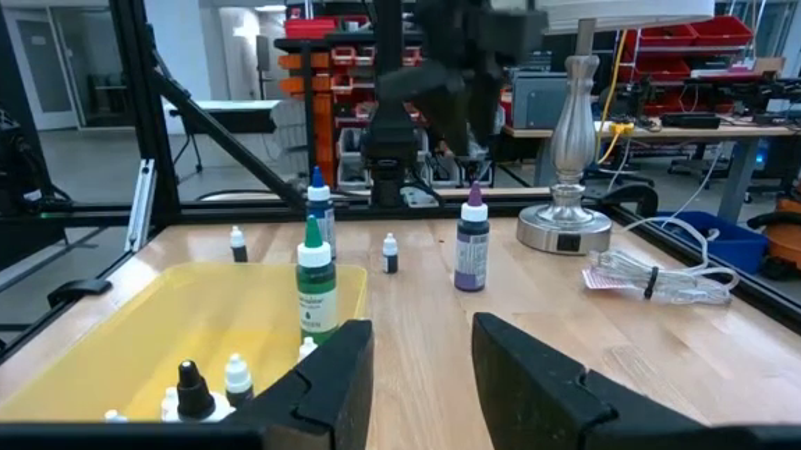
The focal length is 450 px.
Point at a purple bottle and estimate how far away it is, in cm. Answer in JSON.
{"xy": [471, 250], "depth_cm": 46.3}
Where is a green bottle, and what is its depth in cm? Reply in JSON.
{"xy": [316, 276], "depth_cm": 36.4}
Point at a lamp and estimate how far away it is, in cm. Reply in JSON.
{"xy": [562, 229], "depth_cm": 59.1}
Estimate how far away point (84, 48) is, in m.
4.657
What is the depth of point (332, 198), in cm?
77.6
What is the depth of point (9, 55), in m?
2.429
